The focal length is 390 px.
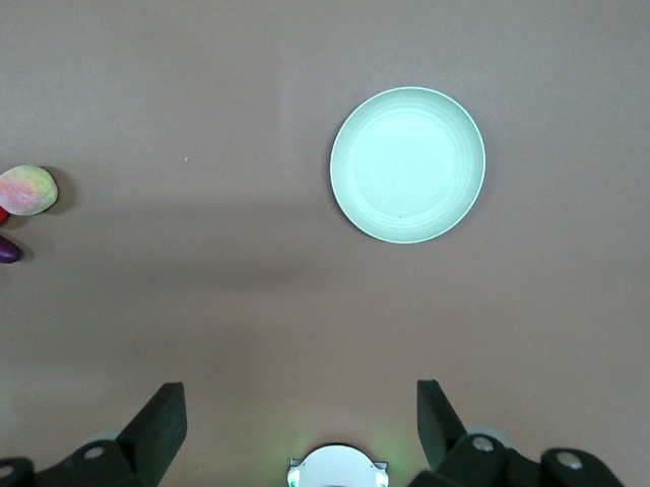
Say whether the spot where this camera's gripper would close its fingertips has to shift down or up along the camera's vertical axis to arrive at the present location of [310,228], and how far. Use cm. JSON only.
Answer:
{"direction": "up", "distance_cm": 8.6}

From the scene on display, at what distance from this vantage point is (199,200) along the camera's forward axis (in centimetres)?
62.1

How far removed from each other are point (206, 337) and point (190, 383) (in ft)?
0.322

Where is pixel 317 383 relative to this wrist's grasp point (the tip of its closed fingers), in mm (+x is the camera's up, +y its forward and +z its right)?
(-183, 525, -7)

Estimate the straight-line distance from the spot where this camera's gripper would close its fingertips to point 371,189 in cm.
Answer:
46.4

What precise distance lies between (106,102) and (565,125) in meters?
0.685

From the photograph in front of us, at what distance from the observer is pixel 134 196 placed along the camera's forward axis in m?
0.625

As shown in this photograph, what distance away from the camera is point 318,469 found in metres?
0.686

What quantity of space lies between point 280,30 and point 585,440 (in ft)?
2.786

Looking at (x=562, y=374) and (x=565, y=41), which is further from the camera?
(x=562, y=374)

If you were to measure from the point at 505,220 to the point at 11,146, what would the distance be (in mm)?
782

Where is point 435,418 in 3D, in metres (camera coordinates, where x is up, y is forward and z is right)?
(-0.054, 0.123, 0.034)

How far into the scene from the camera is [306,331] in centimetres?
66.6

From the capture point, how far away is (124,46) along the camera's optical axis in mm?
572

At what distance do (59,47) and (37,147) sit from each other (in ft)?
0.514

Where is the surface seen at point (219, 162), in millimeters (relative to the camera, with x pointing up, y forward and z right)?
(127, 606, -166)

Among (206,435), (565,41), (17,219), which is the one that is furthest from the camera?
(206,435)

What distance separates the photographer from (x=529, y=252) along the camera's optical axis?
2.016 ft

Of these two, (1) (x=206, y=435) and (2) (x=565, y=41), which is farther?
(1) (x=206, y=435)

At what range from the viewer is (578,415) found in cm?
68.0

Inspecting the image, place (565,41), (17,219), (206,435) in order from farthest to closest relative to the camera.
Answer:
(206,435) > (17,219) > (565,41)

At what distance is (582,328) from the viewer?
2.103 feet

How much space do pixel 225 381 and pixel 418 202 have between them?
0.455 m

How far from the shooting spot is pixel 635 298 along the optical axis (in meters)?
0.625

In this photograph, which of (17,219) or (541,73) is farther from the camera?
(17,219)

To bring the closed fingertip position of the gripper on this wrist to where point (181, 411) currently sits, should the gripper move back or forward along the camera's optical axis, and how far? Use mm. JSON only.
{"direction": "back", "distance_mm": 19}

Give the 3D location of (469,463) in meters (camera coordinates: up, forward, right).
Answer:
(-0.054, 0.097, 0.035)
